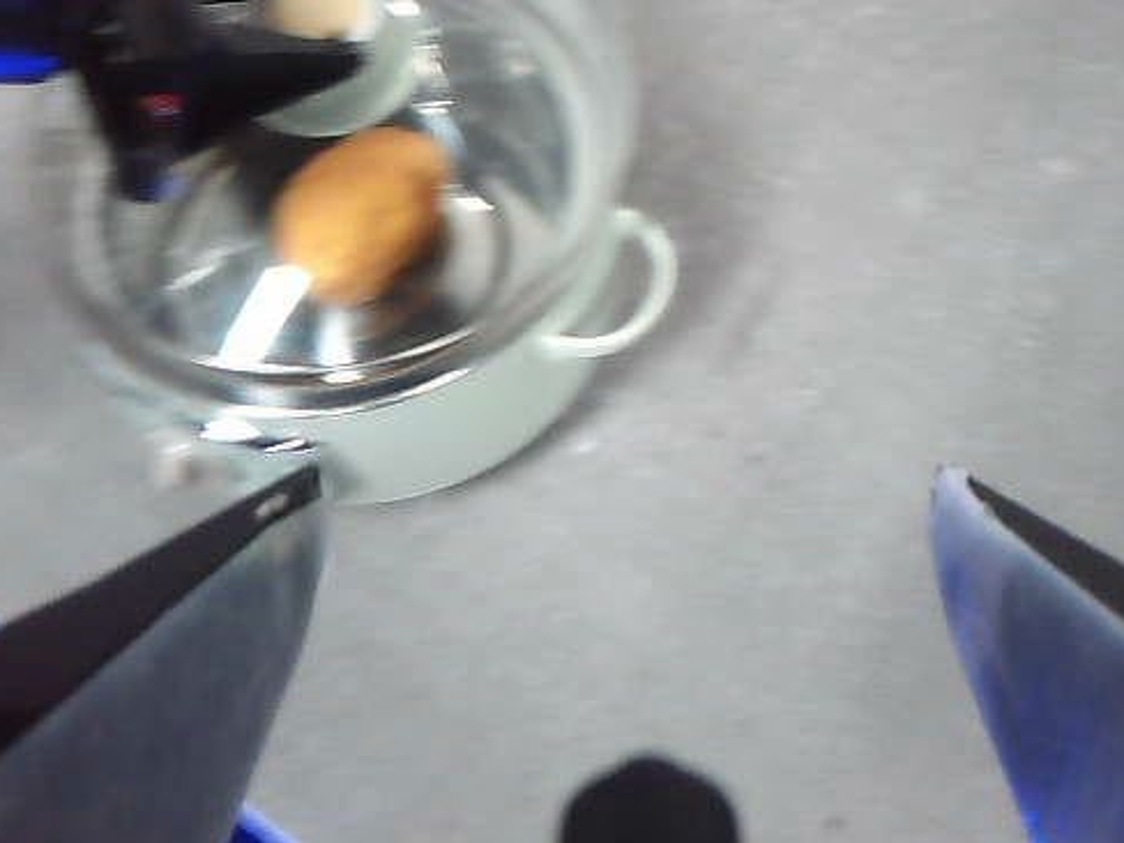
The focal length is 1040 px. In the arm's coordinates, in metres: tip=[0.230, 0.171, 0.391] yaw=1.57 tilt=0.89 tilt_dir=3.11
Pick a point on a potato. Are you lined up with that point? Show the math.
Potato: pixel (355, 213)
Spot straight below the gripper: (580, 775)
Error right in the picture ≈ -0.111 m
Error up in the picture ≈ 0.218 m
Picture right, in the arm's axes = (cos(yaw), sin(yaw)) = (cos(1.57), sin(1.57)) = (0.001, 1.000)
Picture up, in the arm's axes = (-sin(yaw), cos(yaw)) = (-1.000, 0.001)
Move = error right * picture right + error up * picture up = -0.111 * (0.001, 1.000) + 0.218 * (-1.000, 0.001) = (-0.218, -0.111) m
Goal = tip + move = (0.230, 0.171) + (-0.218, -0.111) = (0.012, 0.060) m
Length of the move = sqrt((-0.218)^2 + (-0.111)^2) = 0.245 m
Lined up (within 0.02 m)? 0.245 >= 0.02, so no
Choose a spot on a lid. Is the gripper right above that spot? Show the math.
Lid: pixel (500, 63)
Spot straight below the gripper: (580, 775)
Error right in the picture ≈ -0.051 m
Error up in the picture ≈ 0.294 m
Picture right, in the arm's axes = (cos(yaw), sin(yaw)) = (cos(1.57), sin(1.57)) = (0.001, 1.000)
Picture up, in the arm's axes = (-sin(yaw), cos(yaw)) = (-1.000, 0.001)
Move = error right * picture right + error up * picture up = -0.051 * (0.001, 1.000) + 0.294 * (-1.000, 0.001) = (-0.294, -0.051) m
Goal = tip + move = (0.230, 0.171) + (-0.294, -0.051) = (-0.064, 0.120) m
Length of the move = sqrt((-0.294)^2 + (-0.051)^2) = 0.298 m
Lined up (within 0.02 m)? 0.298 >= 0.02, so no
